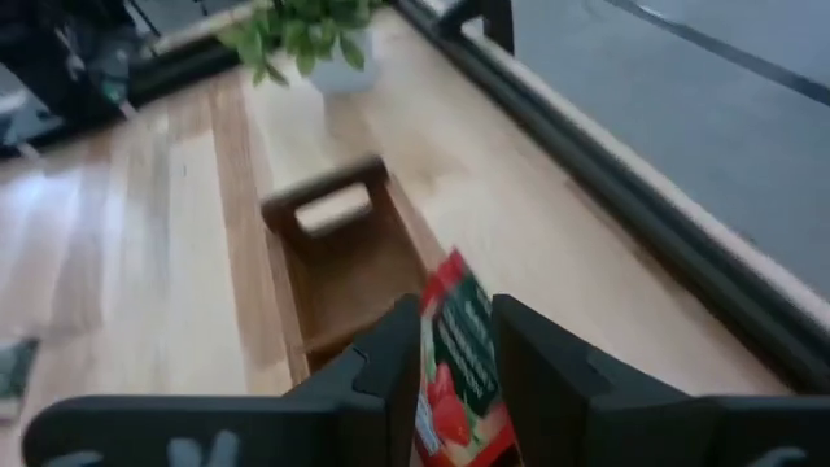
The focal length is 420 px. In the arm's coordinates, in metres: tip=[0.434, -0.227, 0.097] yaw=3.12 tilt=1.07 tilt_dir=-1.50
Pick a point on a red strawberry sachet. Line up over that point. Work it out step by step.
Red strawberry sachet: pixel (462, 420)
Where the gripper would land: (470, 375)
Error right in the image ≈ -0.005 m
Error up in the image ≈ -0.011 m
Image right, in the arm's axes = (cos(yaw), sin(yaw)) = (cos(3.12), sin(3.12)) = (-1.000, 0.022)
Image up, in the arm's axes = (-sin(yaw), cos(yaw)) = (-0.022, -1.000)
Move = error right * image right + error up * image up = -0.005 * (-1.000, 0.022) + (-0.011) * (-0.022, -1.000) = (0.005, 0.011) m
Target = tip + move = (0.434, -0.227) + (0.005, 0.011) = (0.439, -0.216) m
Distance to move = sqrt(0.005^2 + 0.011^2) = 0.012 m
Lined up before the move (within 0.02 m)? 0.012 < 0.02, so yes
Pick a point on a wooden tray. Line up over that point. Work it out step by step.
Wooden tray: pixel (350, 265)
Where the gripper would land: (470, 375)
Error right in the image ≈ -0.069 m
Error up in the image ≈ 0.097 m
Image right, in the arm's axes = (cos(yaw), sin(yaw)) = (cos(3.12), sin(3.12)) = (-1.000, 0.022)
Image up, in the arm's axes = (-sin(yaw), cos(yaw)) = (-0.022, -1.000)
Move = error right * image right + error up * image up = -0.069 * (-1.000, 0.022) + 0.097 * (-0.022, -1.000) = (0.067, -0.099) m
Target = tip + move = (0.434, -0.227) + (0.067, -0.099) = (0.501, -0.326) m
Distance to move = sqrt(0.067^2 + (-0.099)^2) = 0.120 m
Lined up before the move (within 0.02 m)? 0.120 >= 0.02, so no
